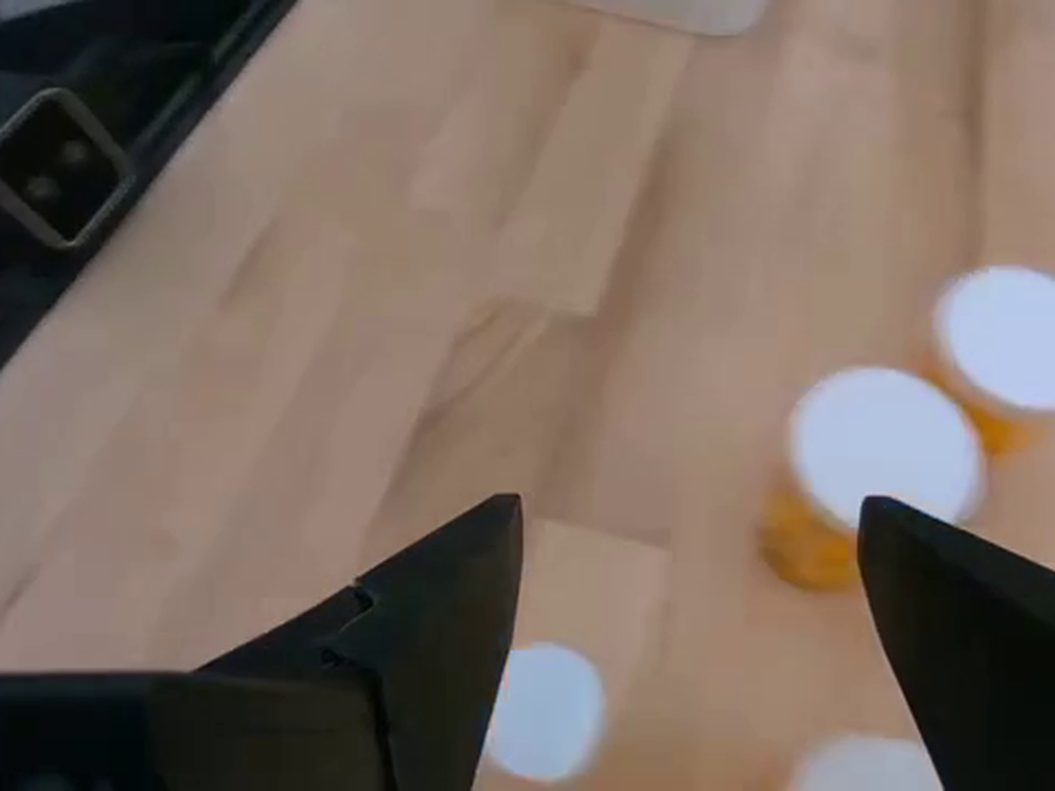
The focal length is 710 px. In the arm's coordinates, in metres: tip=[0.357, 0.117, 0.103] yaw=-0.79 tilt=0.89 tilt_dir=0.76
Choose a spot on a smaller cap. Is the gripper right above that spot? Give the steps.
Smaller cap: pixel (884, 440)
Going straight down, the gripper lands at: (663, 660)
Gap right in the picture ~ 0.051 m
Gap up in the picture ~ 0.038 m
Picture right, in the arm's axes = (cos(yaw), sin(yaw)) = (cos(-0.79), sin(-0.79)) = (0.704, -0.710)
Picture up, in the arm's axes = (-sin(yaw), cos(yaw)) = (0.710, 0.704)
Move = gap right * picture right + gap up * picture up = 0.051 * (0.704, -0.710) + 0.038 * (0.710, 0.704) = (0.063, -0.009) m
Target = tip + move = (0.357, 0.117) + (0.063, -0.009) = (0.420, 0.108) m
Distance to move = sqrt(0.063**2 + (-0.009)**2) = 0.064 m
Lined up (within 0.02 m)? 0.064 >= 0.02, so no
